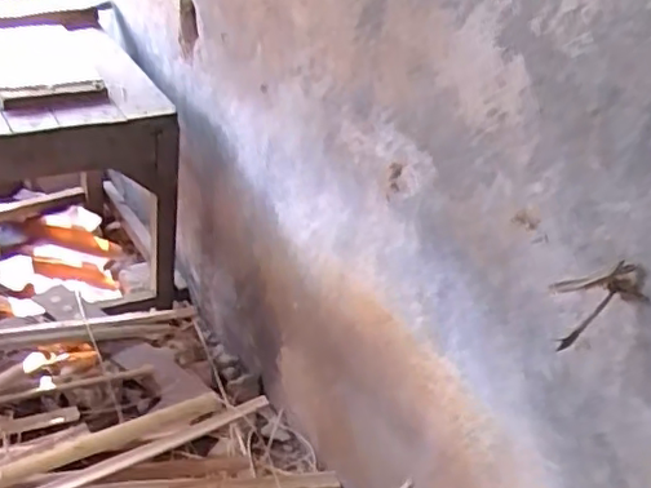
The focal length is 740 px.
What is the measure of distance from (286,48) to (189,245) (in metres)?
0.545

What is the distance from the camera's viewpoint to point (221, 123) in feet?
3.809

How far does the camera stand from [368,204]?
0.866 m

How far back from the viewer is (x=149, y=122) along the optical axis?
1142mm

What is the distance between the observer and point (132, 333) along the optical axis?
1275 millimetres

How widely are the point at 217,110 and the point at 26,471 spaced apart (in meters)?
0.601

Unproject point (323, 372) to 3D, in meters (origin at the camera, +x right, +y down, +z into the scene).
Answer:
(-0.003, 0.185, 1.062)

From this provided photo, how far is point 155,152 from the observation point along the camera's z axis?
1.189 metres

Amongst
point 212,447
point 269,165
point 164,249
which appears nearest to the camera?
point 269,165

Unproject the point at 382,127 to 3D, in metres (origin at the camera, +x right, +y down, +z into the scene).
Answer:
(0.061, -0.125, 0.809)

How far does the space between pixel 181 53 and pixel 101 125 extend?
0.210 metres

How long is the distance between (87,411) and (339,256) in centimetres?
49.4

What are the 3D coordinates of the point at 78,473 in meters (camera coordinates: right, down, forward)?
(-0.329, 0.305, 0.956)

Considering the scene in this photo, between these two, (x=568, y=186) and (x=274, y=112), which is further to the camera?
(x=274, y=112)

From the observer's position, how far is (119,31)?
1.417 m

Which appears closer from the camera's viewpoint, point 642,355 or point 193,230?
point 642,355

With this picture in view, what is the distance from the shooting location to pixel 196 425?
103.3 cm

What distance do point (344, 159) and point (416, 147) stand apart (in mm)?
140

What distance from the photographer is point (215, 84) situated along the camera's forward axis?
1161 mm

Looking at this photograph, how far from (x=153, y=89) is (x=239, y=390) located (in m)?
0.517

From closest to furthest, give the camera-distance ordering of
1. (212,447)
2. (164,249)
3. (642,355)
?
(642,355) → (212,447) → (164,249)

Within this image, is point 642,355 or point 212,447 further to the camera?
point 212,447

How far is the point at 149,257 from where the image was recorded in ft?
5.057
